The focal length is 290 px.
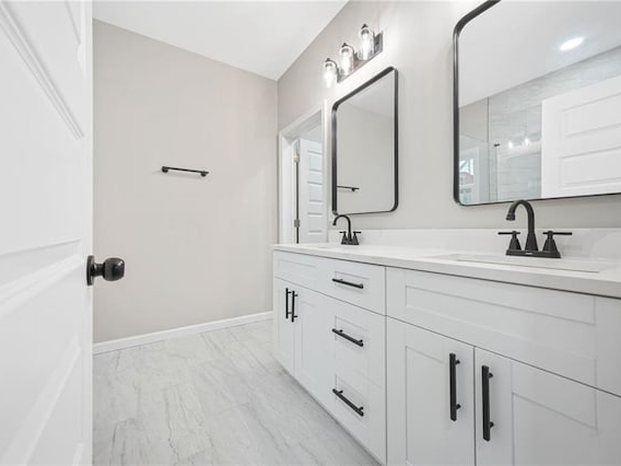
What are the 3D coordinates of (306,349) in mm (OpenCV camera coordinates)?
(-22, 613, 1504)

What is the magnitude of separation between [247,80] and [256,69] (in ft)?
0.44

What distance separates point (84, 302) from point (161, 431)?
1.11 m

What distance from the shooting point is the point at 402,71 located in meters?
1.66

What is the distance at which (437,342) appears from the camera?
34.8 inches

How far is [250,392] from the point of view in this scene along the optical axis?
1.63m

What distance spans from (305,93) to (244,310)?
2.11 metres

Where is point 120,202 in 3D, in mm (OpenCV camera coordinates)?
(-1488, -235, 2189)

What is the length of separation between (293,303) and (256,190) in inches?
62.5

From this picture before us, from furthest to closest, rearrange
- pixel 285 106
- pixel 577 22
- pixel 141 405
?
pixel 285 106, pixel 141 405, pixel 577 22

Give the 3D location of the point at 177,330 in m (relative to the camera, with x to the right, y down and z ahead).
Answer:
(-1.14, 0.84, 2.42)

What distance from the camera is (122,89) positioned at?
219 centimetres

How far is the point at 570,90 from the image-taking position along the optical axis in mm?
1052

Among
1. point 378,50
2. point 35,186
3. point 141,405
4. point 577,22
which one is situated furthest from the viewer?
point 378,50

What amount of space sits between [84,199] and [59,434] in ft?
1.35

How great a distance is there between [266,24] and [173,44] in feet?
2.75

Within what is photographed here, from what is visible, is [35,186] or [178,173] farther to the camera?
[178,173]

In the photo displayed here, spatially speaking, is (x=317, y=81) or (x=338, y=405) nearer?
(x=338, y=405)

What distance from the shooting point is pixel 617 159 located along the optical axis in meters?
0.97

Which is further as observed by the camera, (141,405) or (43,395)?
(141,405)

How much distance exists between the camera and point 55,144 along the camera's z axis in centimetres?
35

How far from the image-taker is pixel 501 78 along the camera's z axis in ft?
4.12

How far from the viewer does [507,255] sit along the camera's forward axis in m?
1.11
